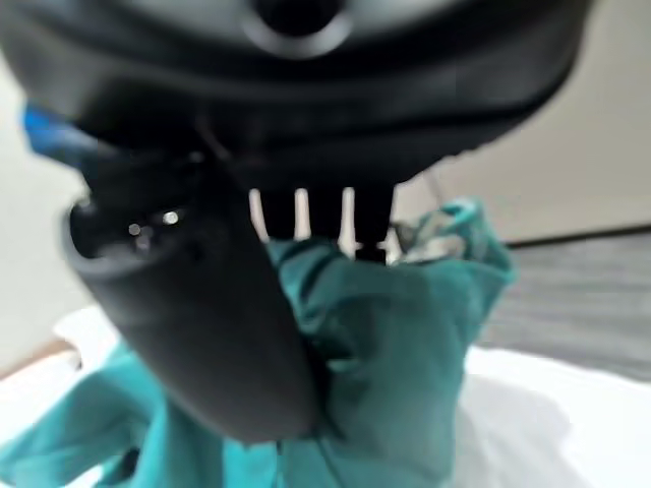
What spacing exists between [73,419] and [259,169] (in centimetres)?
11.4

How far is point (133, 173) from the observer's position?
2.17 inches

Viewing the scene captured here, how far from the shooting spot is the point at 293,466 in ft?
0.304

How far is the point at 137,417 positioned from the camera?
111 millimetres

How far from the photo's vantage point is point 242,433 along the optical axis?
0.077 metres

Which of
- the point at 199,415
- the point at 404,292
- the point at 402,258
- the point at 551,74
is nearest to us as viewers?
the point at 551,74

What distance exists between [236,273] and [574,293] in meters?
1.420

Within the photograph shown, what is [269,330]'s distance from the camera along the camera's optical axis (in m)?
0.066

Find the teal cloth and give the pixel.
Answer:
(386, 337)

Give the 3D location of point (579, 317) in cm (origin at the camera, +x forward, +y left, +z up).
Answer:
(102.3, -85.4, -21.4)

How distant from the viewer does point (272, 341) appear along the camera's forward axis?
0.219ft

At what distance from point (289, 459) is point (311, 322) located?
0.041m

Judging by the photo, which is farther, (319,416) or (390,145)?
(319,416)

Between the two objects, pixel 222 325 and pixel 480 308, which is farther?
pixel 480 308

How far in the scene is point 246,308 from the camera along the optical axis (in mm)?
61

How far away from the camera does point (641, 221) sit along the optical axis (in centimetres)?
119.1

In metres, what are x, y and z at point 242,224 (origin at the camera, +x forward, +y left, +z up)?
(0.060, 0.016, 0.006)

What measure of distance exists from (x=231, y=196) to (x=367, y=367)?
63 mm
